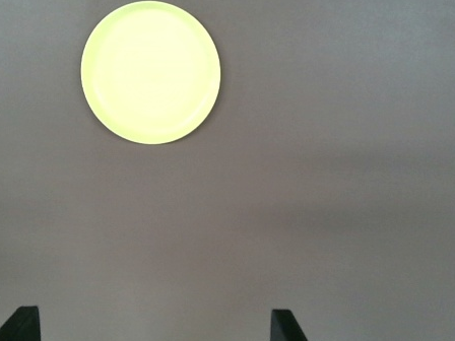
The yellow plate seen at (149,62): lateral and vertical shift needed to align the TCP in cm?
3.4 cm left; 17.0 cm up

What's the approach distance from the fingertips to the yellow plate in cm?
About 39.1 cm

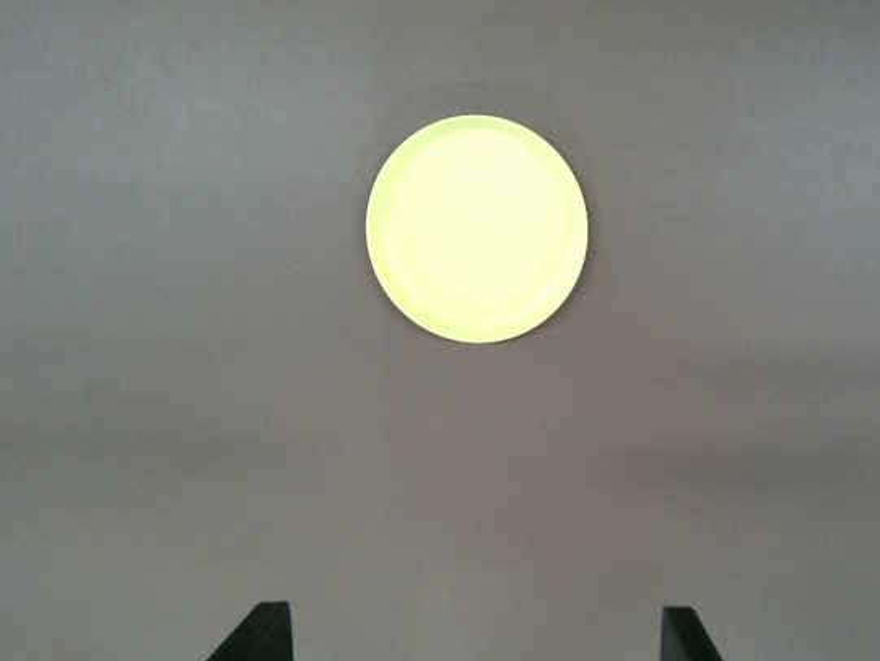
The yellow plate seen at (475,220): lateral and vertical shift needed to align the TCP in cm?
2.7 cm left; 16.3 cm up

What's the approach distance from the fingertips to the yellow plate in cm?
About 39.6 cm

